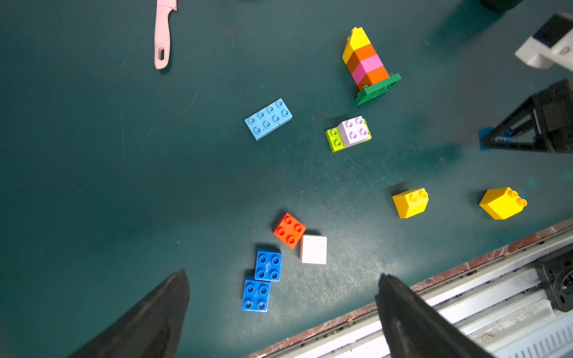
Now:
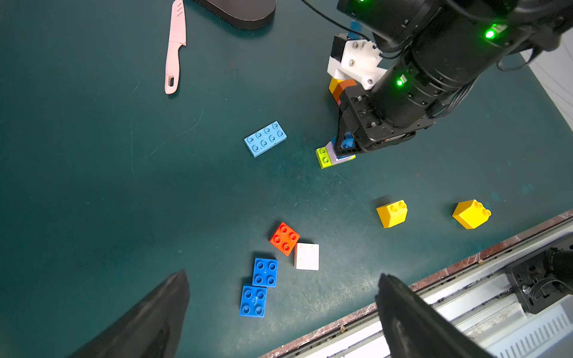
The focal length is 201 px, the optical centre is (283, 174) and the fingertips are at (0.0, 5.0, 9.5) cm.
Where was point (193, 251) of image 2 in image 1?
[193, 243]
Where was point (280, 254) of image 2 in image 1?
[285, 246]
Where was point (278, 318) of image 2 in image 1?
[282, 312]
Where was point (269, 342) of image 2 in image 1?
[273, 334]
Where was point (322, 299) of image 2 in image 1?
[329, 293]
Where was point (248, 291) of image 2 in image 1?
[250, 285]
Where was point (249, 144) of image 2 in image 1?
[250, 126]
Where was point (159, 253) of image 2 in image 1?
[157, 244]
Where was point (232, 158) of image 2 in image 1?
[232, 142]
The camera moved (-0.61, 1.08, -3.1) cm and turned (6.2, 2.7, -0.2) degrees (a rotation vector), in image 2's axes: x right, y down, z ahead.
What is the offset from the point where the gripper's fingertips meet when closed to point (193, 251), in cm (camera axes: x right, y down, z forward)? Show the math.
In image 1: (193, 243)
Lens distortion: small
Corrected for the turn = (193, 243) rotated by (-6.2, -2.7, 0.2) degrees = (177, 270)
Parallax in y = 270 - 251 = 19 px
Pixels from centre = 270 - 174 = 96 px
Depth = (focal length * move down - pixels from centre * move ahead) / parallax = (201 * 1.08 - 96 * (-3.1)) / 19 = (217.08 - (-297.6)) / 19 = 514.68 / 19 = 27.1 cm
Right of the camera: about -12.1 cm
Down from the camera: about 9.8 cm
Offset = (right, down, depth) - fingertips = (-12.1, 9.8, 27.1) - (0.0, 5.0, 9.5) = (-12.1, 4.8, 17.6) cm
Between the fingers? no
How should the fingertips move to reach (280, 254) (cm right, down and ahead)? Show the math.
In image 1: (285, 246)
Lens distortion: small
Corrected for the turn = (285, 246) rotated by (-6.2, -2.7, 0.2) degrees = (275, 272)
Parallax in y = 272 - 254 = 18 px
Pixels from centre = 272 - 174 = 98 px
Depth = (focal length * move down - pixels from centre * move ahead) / parallax = (201 * 1.08 - 98 * (-3.1)) / 18 = (217.08 - (-303.8)) / 18 = 520.88 / 18 = 28.9 cm
Right of the camera: about -0.4 cm
Down from the camera: about 10.8 cm
Offset = (right, down, depth) - fingertips = (-0.4, 10.8, 28.9) - (0.0, 5.0, 9.5) = (-0.4, 5.8, 19.4) cm
Between the fingers? no
